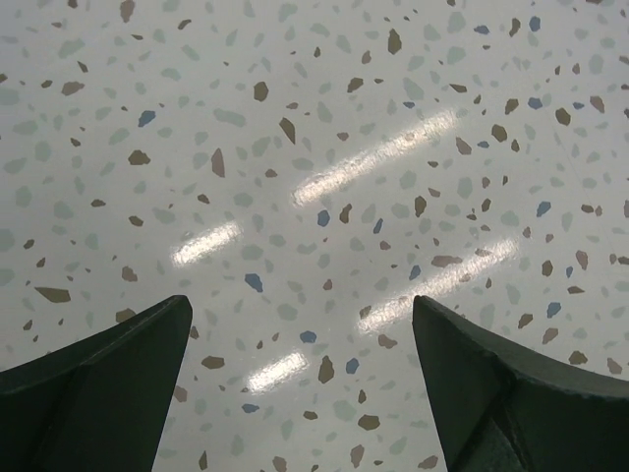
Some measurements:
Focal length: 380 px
Input: Of pixel [354, 327] and pixel [427, 324], which has the smaller depth?
Output: pixel [427, 324]
Input: Find the distance between pixel [396, 446] and the camera.
Output: ~373 mm
Input: Pixel [157, 300] is how far from the camera?
Output: ~357 mm
Input: What is the distance between the camera and pixel [244, 77]?
Output: ~364 mm
